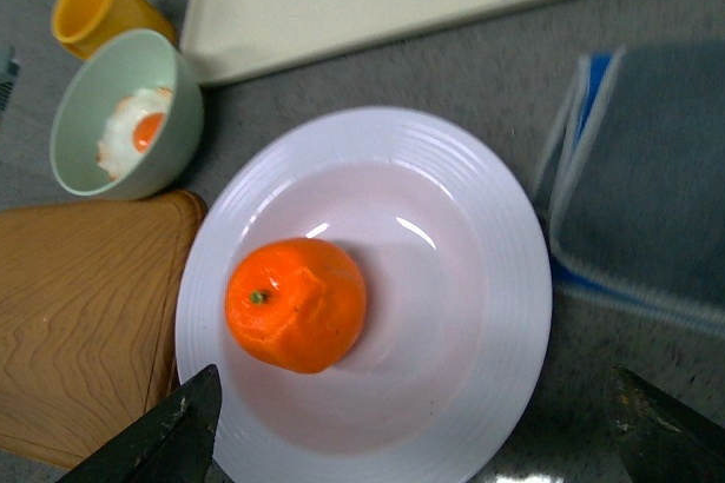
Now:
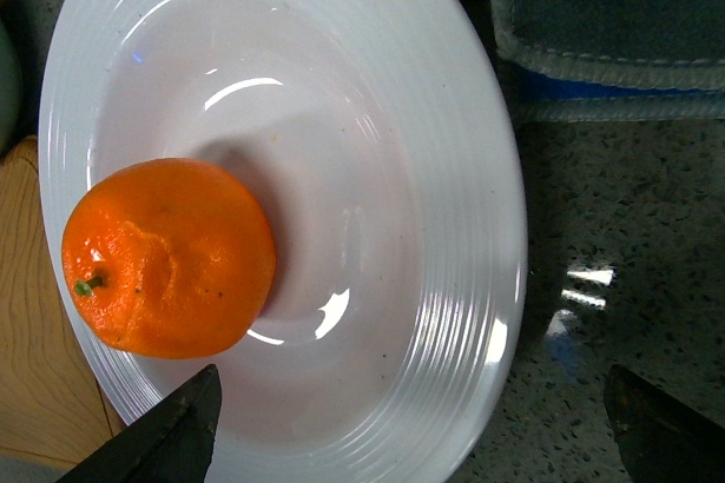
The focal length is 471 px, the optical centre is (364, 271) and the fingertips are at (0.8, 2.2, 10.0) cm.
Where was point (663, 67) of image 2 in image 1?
[624, 283]
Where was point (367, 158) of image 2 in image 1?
[451, 283]
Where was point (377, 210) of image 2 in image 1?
[447, 316]
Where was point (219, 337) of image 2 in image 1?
[318, 361]
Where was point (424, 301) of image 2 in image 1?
[472, 374]
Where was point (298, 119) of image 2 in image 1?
[408, 247]
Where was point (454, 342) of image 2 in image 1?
[484, 403]
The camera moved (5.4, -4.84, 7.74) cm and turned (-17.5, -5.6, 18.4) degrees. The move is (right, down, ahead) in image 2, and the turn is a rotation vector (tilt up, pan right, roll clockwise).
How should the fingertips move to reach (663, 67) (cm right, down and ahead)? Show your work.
Match in image 1: (624, 283)
Lens distortion: small
Without the rotation = (624, 283) rotated by (17.5, 5.6, -18.4) degrees = (673, 29)
Disparity in y = 29 − 67 = -38 px
Pixels from centre = 29 − 271 = -242 px
Depth = (focal length × move down − pixels from centre × move ahead) / disparity = (471 × (-4.84) − (-242) × 7.74) / (-38) = (-2279.64 − (-1873.08)) / (-38) = -406.56 / (-38) = 10.7 cm
Right of the camera = (x − centre x) × depth / focal length = (663 − 364) × 10.7 / 471 = 6.8 cm
Down from the camera = (y − centre y) × depth / focal length = (67 − 271) × 10.7 / 471 = -4.6 cm
From the fingertips = (right, down, depth) − fingertips = (6.8, -4.6, 10.7) − (0.8, 2.2, 10.0) = (6.0, -6.8, 0.7) cm
Would the fingertips close on that exact spot? no
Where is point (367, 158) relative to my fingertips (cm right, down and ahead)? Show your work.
Match in image 1: (451, 283)
Lens distortion: small
Without the rotation = (451, 283) rotated by (17.5, 5.6, -18.4) degrees = (480, 98)
Disparity in x = 480 − 367 = 113 px
Pixels from centre = 480 − 364 = 116 px
Depth = (focal length × move right − pixels from centre × move ahead) / disparity = (471 × 5.4 − 116 × 7.74) / 113 = (2543.4 − 897.84) / 113 = 1645.56 / 113 = 14.6 cm
Right of the camera = (x − centre x) × depth / focal length = (367 − 364) × 14.6 / 471 = 0.1 cm
Down from the camera = (y − centre y) × depth / focal length = (158 − 271) × 14.6 / 471 = -3.5 cm
From the fingertips = (right, down, depth) − fingertips = (0.1, -3.5, 14.6) − (0.8, 2.2, 10.0) = (-0.7, -5.7, 4.6) cm
Would the fingertips close on that exact spot? no
